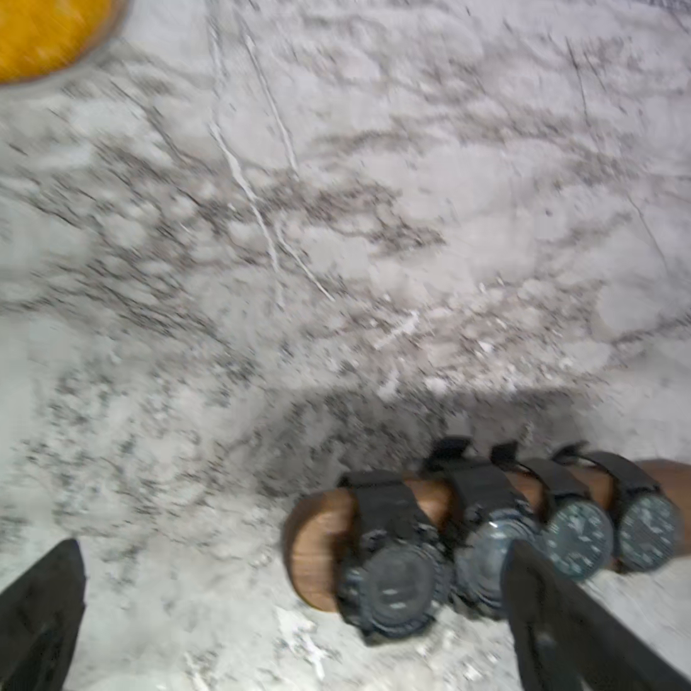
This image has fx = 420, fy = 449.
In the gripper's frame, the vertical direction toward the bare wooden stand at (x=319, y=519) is down.
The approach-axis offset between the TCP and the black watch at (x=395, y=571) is 5.2 centimetres.
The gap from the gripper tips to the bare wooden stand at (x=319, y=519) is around 10.5 centimetres.
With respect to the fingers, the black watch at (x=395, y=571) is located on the right.
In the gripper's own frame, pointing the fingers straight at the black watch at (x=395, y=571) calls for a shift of 4.7 centimetres right and 8.0 centimetres down.
